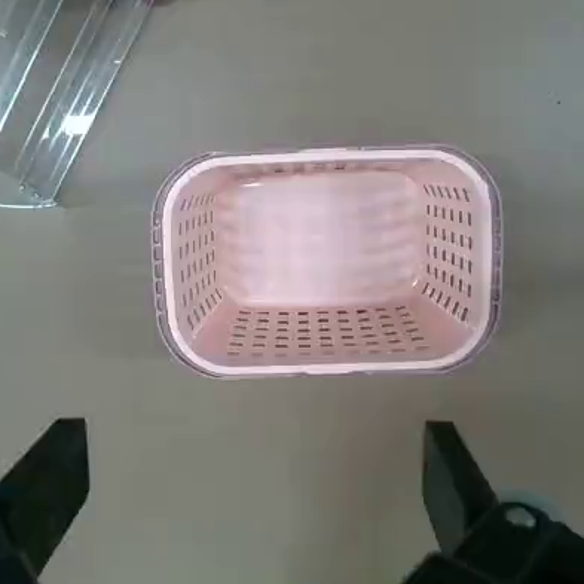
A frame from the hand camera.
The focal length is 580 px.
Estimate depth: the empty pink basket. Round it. Its depth is about 67 centimeters.
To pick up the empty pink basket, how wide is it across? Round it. 20 centimeters
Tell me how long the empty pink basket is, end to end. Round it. About 30 centimeters.
